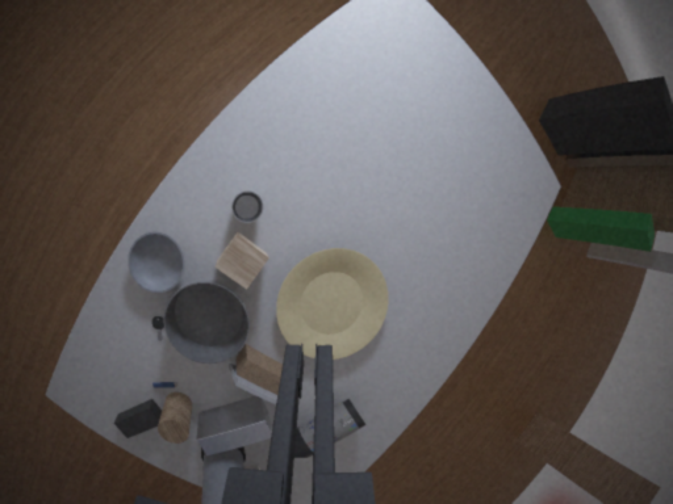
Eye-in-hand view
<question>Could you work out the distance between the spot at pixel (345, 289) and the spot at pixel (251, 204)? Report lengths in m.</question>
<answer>0.21m</answer>
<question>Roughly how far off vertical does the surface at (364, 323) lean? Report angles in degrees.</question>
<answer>68°</answer>
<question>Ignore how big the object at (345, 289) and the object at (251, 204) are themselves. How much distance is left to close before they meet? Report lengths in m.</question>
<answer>0.09m</answer>
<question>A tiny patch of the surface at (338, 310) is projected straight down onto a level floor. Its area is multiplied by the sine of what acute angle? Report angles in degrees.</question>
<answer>90°</answer>
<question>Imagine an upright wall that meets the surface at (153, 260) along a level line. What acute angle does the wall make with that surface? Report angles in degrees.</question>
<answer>90°</answer>
